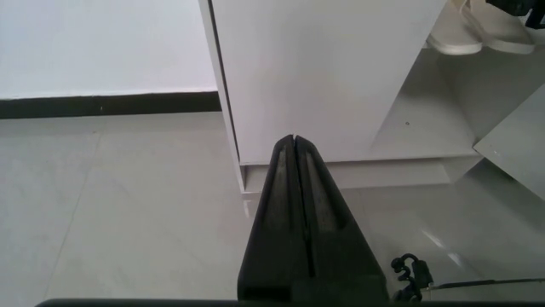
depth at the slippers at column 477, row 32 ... 0.409 metres
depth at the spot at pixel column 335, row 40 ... 0.326 metres
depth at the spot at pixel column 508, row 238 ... 0.626 metres
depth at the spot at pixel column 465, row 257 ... 0.601 metres
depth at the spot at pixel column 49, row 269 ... 0.579 metres
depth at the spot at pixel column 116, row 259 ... 0.589 metres
